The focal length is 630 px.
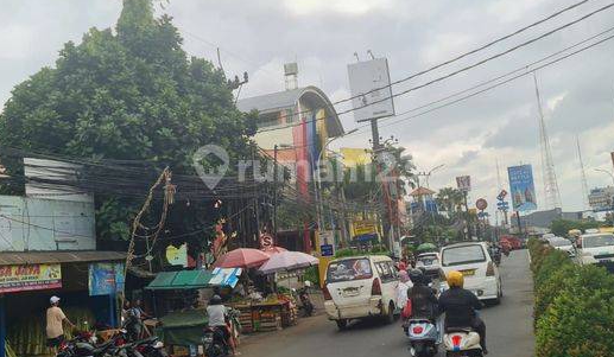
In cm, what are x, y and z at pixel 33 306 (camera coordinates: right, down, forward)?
(-763, 358, 1761)

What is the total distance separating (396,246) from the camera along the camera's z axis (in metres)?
44.7

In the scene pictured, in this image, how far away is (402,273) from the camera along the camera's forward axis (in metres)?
18.8

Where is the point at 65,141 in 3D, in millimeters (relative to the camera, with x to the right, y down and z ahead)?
(-7192, -1100, 18726)

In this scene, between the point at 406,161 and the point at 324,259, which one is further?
the point at 406,161

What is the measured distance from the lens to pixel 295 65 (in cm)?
5900

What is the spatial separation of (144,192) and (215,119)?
391 centimetres

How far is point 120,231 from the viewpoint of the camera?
716 inches

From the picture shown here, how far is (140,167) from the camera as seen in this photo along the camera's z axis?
18.2m

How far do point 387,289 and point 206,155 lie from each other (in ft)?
23.4

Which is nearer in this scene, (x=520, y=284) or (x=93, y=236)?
(x=93, y=236)

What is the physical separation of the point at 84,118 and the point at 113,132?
3.42ft

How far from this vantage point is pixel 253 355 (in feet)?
48.5

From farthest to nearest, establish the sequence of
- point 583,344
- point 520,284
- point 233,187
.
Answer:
1. point 520,284
2. point 233,187
3. point 583,344

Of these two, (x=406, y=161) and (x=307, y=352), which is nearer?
(x=307, y=352)

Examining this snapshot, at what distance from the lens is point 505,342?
12133 millimetres

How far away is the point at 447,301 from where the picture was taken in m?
9.11

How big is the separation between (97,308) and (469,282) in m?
11.2

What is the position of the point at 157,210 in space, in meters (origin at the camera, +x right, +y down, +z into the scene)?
(-4.79, 1.02, 20.14)

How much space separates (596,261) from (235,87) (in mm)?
15409

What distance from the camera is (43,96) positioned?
1928 centimetres

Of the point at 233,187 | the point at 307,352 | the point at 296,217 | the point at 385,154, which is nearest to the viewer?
the point at 307,352

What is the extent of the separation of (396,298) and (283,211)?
77.2 ft
